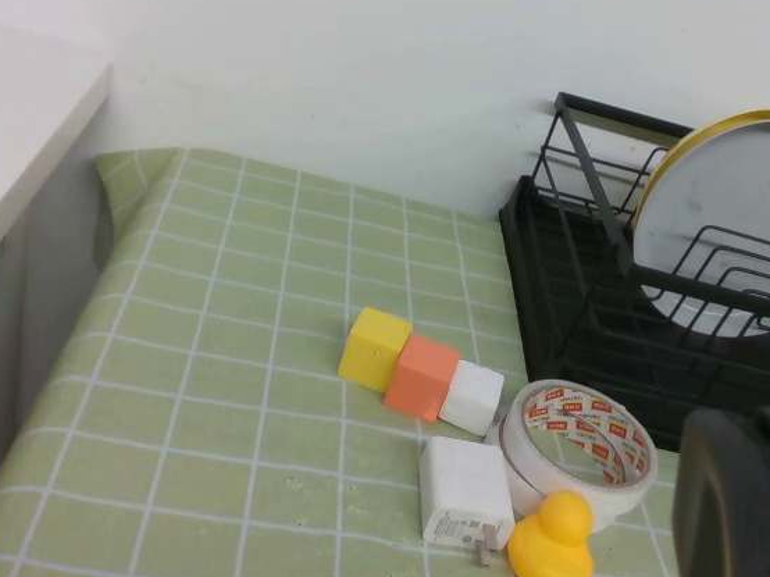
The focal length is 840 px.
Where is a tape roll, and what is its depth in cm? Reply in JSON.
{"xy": [594, 421], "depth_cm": 56.5}
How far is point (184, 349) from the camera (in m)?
0.547
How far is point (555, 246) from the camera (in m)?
0.780
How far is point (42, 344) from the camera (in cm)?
89.1
